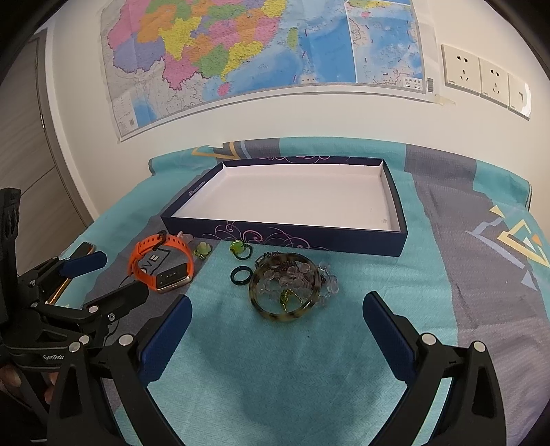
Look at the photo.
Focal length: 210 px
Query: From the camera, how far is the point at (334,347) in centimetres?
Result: 13.4
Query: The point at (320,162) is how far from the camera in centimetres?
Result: 33.2
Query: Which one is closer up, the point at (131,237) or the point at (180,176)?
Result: point at (131,237)
